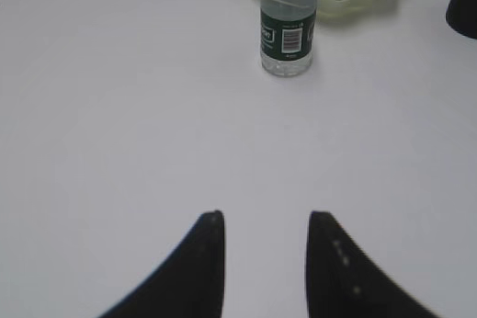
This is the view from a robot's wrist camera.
What translation of the gripper, in its own frame, lands the fingertips on the bottle @ column 289, row 16?
A. right by 2.8 cm, up by 1.5 cm and forward by 34.3 cm B. left by 2.8 cm, up by 1.5 cm and forward by 34.3 cm
A
